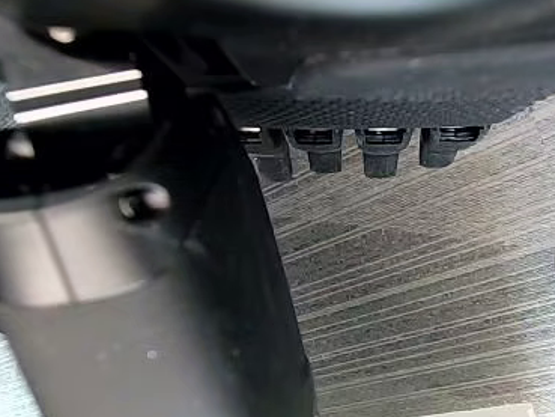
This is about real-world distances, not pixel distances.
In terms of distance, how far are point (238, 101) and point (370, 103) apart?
0.063 feet

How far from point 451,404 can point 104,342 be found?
0.883 meters

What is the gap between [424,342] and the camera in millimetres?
776

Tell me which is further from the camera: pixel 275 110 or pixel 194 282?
pixel 275 110

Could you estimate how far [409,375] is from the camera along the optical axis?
81.1 centimetres

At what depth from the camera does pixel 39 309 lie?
0.049 metres

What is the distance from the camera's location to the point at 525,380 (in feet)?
2.343

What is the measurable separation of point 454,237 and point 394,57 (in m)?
0.695

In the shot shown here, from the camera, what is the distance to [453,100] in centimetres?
6.5

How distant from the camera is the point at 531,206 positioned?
62.6 cm

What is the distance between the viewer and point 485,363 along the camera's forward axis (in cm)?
73.8

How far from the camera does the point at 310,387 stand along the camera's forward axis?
81 mm

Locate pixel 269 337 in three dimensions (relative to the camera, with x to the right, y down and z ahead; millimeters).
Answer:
(-1, 18, 63)

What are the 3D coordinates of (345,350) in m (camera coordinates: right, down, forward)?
(0.132, 0.277, 0.856)

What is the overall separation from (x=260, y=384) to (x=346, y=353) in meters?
0.848

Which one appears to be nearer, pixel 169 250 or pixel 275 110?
pixel 169 250

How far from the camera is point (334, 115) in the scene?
0.243 ft

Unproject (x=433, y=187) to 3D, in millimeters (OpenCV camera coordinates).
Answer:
(243, -34, 683)

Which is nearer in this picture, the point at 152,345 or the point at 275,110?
the point at 152,345

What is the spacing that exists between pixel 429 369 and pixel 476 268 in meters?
0.230

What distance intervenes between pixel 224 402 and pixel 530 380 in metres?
0.840
